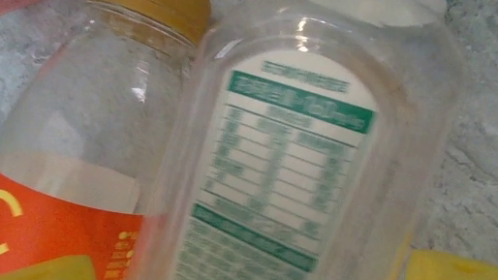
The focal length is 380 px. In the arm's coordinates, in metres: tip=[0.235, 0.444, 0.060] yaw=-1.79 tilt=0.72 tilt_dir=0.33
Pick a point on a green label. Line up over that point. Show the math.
Green label: pixel (303, 187)
Spot straight below the gripper: (250, 271)
Error right in the image ≈ 0.021 m
Error up in the image ≈ 0.021 m
Image right, in the arm's axes = (cos(yaw), sin(yaw)) = (cos(-1.79), sin(-1.79)) = (-0.217, -0.976)
Image up, in the arm's axes = (-sin(yaw), cos(yaw)) = (0.976, -0.217)
Move = error right * image right + error up * image up = 0.021 * (-0.217, -0.976) + 0.021 * (0.976, -0.217) = (0.016, -0.025) m
Target = tip + move = (0.235, 0.444) + (0.016, -0.025) = (0.251, 0.419) m
Length of the move = sqrt(0.016^2 + (-0.025)^2) = 0.030 m
Lined up already (within 0.02 m)? 0.030 >= 0.02, so no
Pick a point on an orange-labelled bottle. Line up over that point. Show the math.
Orange-labelled bottle: pixel (50, 214)
Spot straight below the gripper: (250, 271)
Error right in the image ≈ -0.045 m
Error up in the image ≈ 0.015 m
Image right, in the arm's axes = (cos(yaw), sin(yaw)) = (cos(-1.79), sin(-1.79)) = (-0.217, -0.976)
Image up, in the arm's axes = (-sin(yaw), cos(yaw)) = (0.976, -0.217)
Move = error right * image right + error up * image up = -0.045 * (-0.217, -0.976) + 0.015 * (0.976, -0.217) = (0.024, 0.041) m
Target = tip + move = (0.235, 0.444) + (0.024, 0.041) = (0.259, 0.485) m
Length of the move = sqrt(0.024^2 + 0.041^2) = 0.048 m
Lined up already (within 0.02 m)? 0.048 >= 0.02, so no
